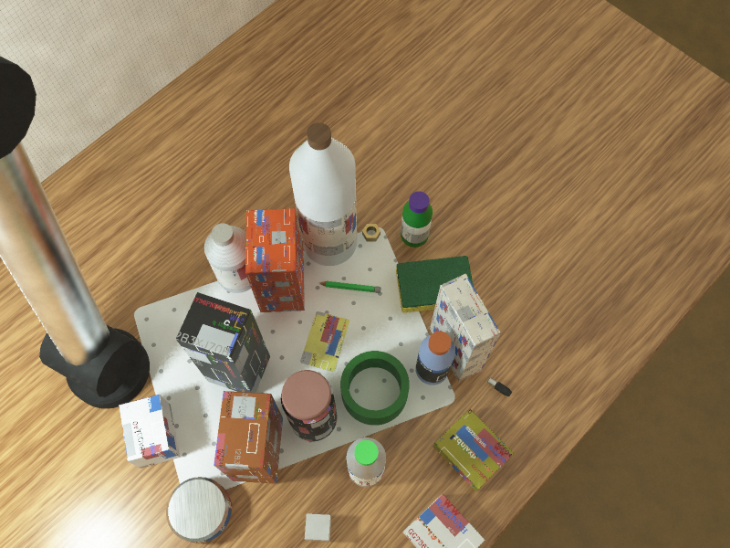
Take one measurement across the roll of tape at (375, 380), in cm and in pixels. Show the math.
Physical size: about 10.5 cm
Edges: (375, 351), (375, 425)
Size in the image = 425 - 351 = 74 px
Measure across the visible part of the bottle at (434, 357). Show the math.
Physical size: about 4.7 cm
Edges: (419, 352), (452, 363)
Size in the image = sqrt((452 - 419)^2 + (363 - 352)^2) = 35 px
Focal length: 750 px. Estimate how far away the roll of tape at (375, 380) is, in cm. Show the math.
Distance from the camera = focal length * physical size / size in the image = 750 * 10.5 / 74 = 106.4 cm
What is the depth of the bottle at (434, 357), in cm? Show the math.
Distance from the camera = focal length * physical size / size in the image = 750 * 4.7 / 35 = 100.7 cm
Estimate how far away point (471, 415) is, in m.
1.076
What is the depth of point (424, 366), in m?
1.053
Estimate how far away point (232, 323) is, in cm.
94.0
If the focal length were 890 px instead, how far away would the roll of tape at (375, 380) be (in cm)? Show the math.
Distance from the camera = focal length * physical size / size in the image = 890 * 10.5 / 74 = 126.3 cm
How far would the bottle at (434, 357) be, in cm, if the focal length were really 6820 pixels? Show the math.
Distance from the camera = focal length * physical size / size in the image = 6820 * 4.7 / 35 = 915.8 cm
